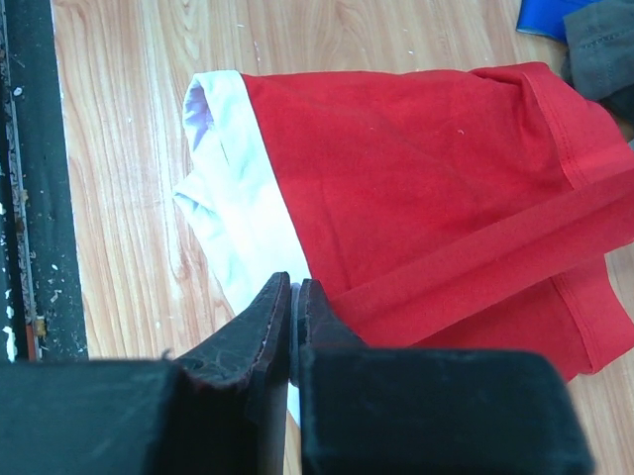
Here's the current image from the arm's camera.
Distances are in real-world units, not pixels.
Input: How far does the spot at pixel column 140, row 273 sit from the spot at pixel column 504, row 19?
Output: around 0.264 meters
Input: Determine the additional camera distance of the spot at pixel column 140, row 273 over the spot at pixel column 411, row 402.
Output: around 0.202 meters
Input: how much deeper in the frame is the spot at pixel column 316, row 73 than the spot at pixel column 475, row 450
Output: around 0.209 meters
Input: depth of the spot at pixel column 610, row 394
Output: around 0.233 meters
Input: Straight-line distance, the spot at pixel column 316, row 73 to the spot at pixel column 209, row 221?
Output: around 0.102 meters
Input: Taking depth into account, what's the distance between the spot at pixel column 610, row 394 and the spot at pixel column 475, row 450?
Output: around 0.263 meters
